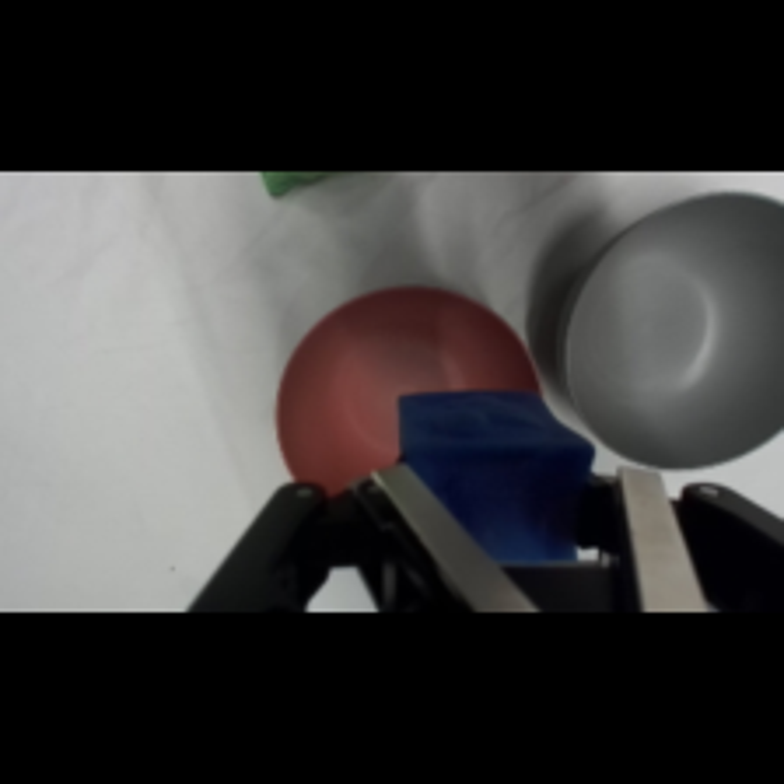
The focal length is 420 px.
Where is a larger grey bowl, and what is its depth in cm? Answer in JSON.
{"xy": [673, 351], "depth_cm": 32.1}
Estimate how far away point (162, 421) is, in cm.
33.1
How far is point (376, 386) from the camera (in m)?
0.324
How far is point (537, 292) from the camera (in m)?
0.312
